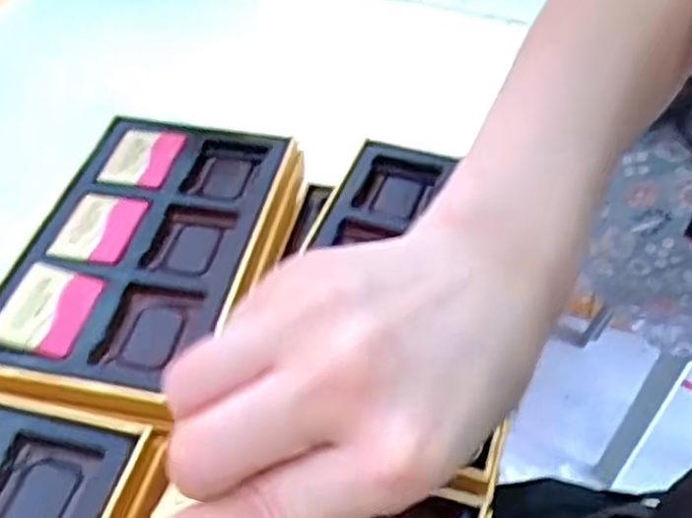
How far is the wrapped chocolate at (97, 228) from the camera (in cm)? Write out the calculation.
Endpoints: (46, 254), (147, 203)
Physical span ≈ 5.1 cm
Apparent span = sqrt((147 - 46)^2 + (254 - 203)^2) = 113 px
Focal length ≈ 720 px
Distance = focal length * physical span / apparent span = 720 * 5.1 / 113 = 32.5 cm
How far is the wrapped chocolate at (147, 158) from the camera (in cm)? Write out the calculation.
Endpoints: (97, 179), (186, 136)
Physical span ≈ 4.9 cm
Apparent span = sqrt((186 - 97)^2 + (179 - 136)^2) = 99 px
Distance = focal length * physical span / apparent span = 720 * 4.9 / 99 = 35.6 cm
